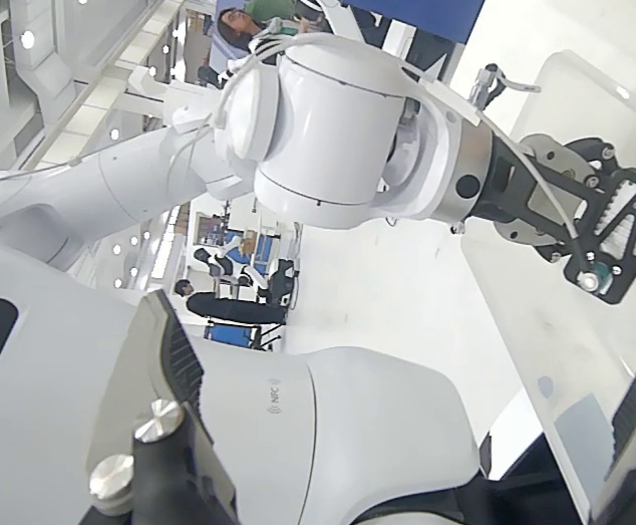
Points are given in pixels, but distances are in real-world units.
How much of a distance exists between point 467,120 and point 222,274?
421.6cm

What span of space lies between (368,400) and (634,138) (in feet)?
1.156

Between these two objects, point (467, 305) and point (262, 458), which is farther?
point (467, 305)

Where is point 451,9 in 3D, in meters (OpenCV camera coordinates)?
(0.395, -0.727, 1.305)

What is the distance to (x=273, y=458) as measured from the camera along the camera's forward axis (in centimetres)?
44.7

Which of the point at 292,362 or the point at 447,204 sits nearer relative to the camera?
the point at 447,204

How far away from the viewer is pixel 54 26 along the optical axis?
197.51 inches

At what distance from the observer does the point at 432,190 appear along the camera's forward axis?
0.925 ft

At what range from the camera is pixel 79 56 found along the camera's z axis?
18.175ft

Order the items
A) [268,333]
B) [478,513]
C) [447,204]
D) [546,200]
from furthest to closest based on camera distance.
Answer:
[268,333] > [478,513] > [447,204] > [546,200]

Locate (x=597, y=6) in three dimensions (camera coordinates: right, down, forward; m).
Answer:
(0.281, -0.258, 0.430)

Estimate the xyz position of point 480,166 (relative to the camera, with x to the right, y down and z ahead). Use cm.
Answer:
(10.2, -6.0, 27.8)

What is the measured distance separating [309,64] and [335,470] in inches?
14.08

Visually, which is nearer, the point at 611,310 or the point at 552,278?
the point at 611,310

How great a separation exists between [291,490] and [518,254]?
0.325 meters

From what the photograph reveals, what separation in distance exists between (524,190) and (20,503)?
1.286 ft

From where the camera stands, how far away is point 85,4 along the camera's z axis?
17.661 feet

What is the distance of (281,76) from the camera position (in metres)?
0.269

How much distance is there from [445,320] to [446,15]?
3.584ft

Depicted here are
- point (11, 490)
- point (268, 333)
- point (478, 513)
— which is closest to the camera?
point (11, 490)

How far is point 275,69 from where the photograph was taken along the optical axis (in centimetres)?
27.0

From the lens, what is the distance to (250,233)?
455.1 cm

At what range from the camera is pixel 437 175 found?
27.8 cm
